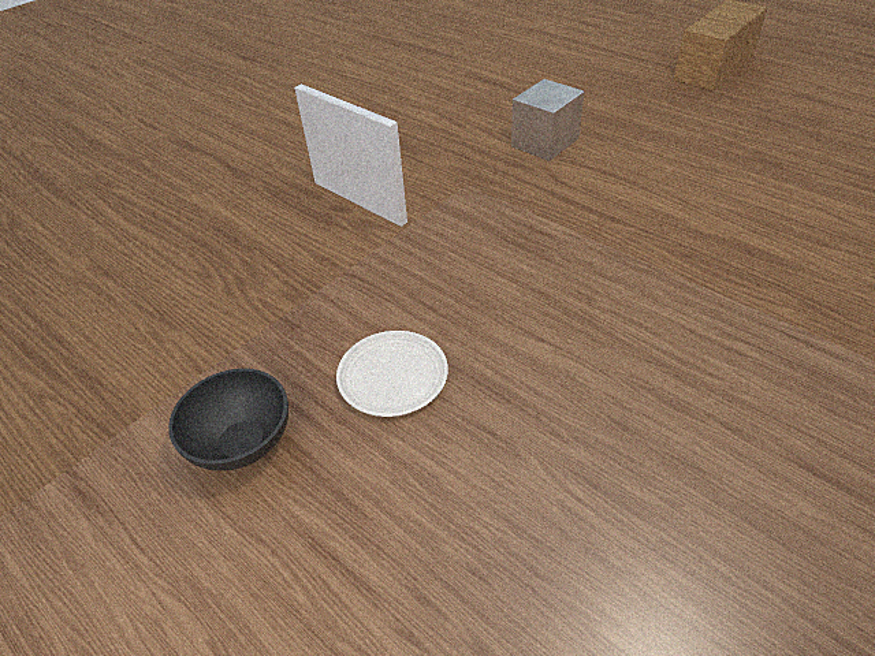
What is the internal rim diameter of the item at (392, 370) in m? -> 0.15 m
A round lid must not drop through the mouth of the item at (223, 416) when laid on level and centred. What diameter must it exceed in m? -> 0.14 m
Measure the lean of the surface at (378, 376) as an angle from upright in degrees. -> 90 degrees
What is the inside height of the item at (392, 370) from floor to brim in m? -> 0.01 m
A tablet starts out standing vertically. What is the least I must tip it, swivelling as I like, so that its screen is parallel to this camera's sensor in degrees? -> 46 degrees
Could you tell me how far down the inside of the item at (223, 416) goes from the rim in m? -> 0.06 m
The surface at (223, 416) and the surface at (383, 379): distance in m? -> 0.23 m
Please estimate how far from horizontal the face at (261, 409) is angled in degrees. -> 39 degrees
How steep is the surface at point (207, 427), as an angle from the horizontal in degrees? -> 39 degrees
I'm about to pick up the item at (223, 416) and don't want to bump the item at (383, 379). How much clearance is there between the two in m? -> 0.08 m
